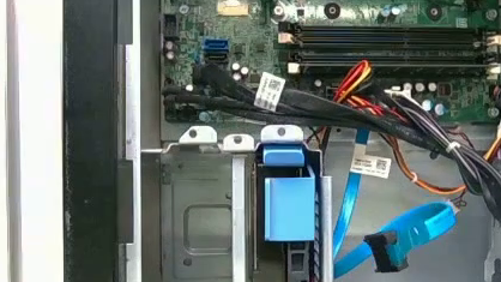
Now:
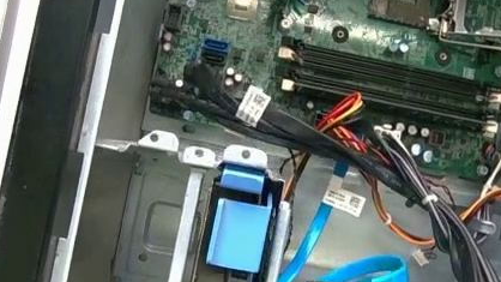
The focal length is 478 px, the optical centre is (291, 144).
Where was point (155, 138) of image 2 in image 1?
[193, 134]
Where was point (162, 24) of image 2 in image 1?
[161, 35]
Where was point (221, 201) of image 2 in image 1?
[267, 180]
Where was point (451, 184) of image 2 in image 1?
[466, 131]
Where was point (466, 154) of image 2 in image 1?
[475, 100]
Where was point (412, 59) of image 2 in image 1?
[405, 20]
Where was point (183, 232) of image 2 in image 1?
[238, 215]
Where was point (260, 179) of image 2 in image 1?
[300, 152]
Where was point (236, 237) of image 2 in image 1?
[288, 210]
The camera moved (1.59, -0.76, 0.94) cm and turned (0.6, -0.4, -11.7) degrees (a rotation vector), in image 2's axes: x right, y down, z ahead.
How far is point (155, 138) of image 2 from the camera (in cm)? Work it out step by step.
Same point in image 1: (193, 134)
Lens distortion: small
With the camera's turn undone = (193, 134) rotated by (-0.6, 0.4, 11.7) degrees = (200, 120)
Parallax in x = 200 - 155 = 45 px
Pixels from centre = 200 - 291 = -91 px
Depth = (focal length × move right - pixels from centre × move ahead) / parallax = (478 × 1.59 - (-91) × 0.94) / 45 = (760.02 - (-85.54)) / 45 = 845.56 / 45 = 18.8 cm
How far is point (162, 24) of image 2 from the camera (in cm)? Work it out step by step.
Same point in image 1: (161, 35)
Lens distortion: small
With the camera's turn undone = (161, 35) rotated by (-0.6, 0.4, 11.7) degrees = (189, 17)
Parallax in x = 189 - 162 = 27 px
Pixels from centre = 189 - 291 = -102 px
Depth = (focal length × move right - pixels from centre × move ahead) / parallax = (478 × 1.59 - (-102) × 0.94) / 27 = (760.02 - (-95.88)) / 27 = 855.9 / 27 = 31.7 cm
